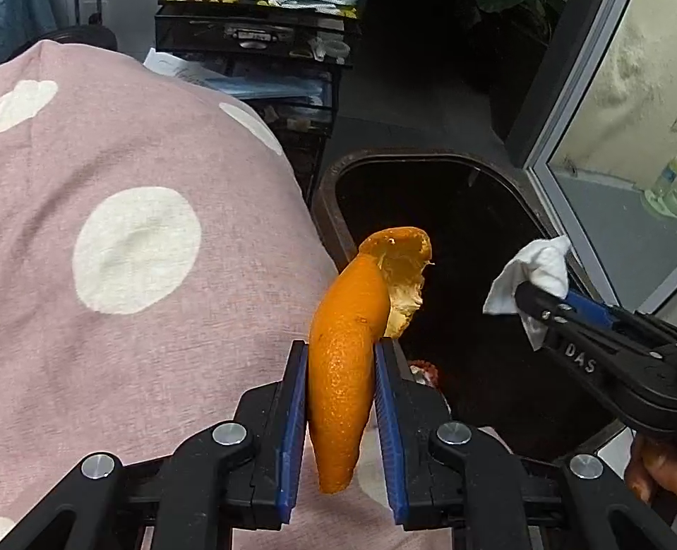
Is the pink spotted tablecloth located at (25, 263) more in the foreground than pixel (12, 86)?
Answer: Yes.
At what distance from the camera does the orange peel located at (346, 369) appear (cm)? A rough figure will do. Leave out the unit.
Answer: 11
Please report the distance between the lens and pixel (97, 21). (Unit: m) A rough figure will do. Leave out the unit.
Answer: 0.97
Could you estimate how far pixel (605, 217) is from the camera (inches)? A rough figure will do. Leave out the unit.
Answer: 58
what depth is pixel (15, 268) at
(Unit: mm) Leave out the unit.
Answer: 180
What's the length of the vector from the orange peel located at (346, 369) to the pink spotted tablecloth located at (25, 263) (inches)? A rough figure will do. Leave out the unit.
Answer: 7
